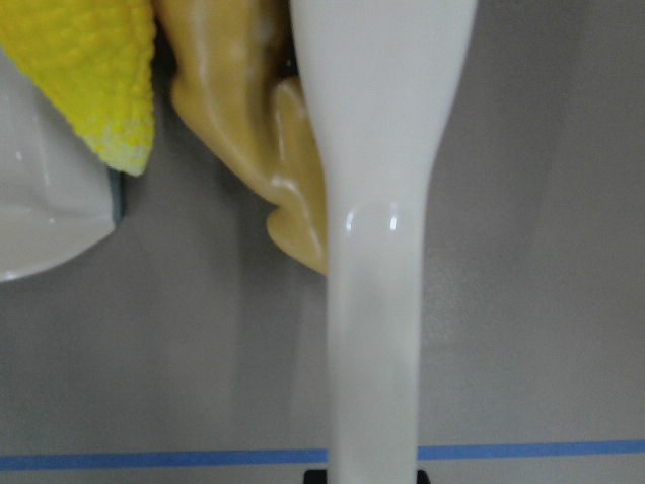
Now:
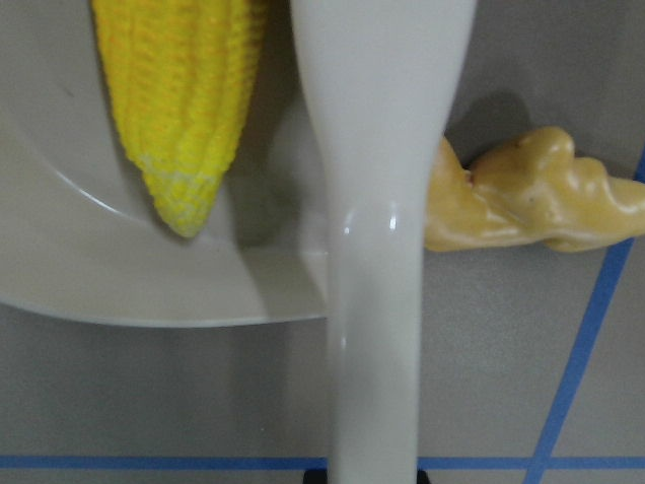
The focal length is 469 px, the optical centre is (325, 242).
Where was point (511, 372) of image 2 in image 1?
[310, 350]
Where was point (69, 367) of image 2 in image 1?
out of view
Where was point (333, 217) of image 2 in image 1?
moved
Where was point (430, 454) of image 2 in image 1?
[235, 446]
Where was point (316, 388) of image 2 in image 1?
[80, 370]
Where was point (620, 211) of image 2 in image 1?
hidden
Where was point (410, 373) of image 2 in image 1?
moved
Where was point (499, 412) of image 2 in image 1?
[306, 396]
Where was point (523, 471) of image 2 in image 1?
hidden
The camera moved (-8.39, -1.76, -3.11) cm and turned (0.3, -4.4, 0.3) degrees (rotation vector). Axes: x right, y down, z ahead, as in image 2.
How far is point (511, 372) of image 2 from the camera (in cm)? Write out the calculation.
In image 1: (310, 350)
Lens distortion: small
With the camera's turn undone = (310, 350) rotated by (-0.3, 4.4, -0.3) degrees = (347, 353)
Disparity in x = 347 - 511 = -164 px
Pixels from centre = 347 - 325 = 22 px
Depth = (focal length * move right - pixels from centre * move ahead) / disparity = (469 * (-8.39) - 22 * (-3.11)) / (-164) = (-3934.91 - (-68.42)) / (-164) = -3866.49 / (-164) = 23.6 cm
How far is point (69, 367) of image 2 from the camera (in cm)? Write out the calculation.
In image 1: out of view, so can't triangulate
Depth ≈ 22.7 cm
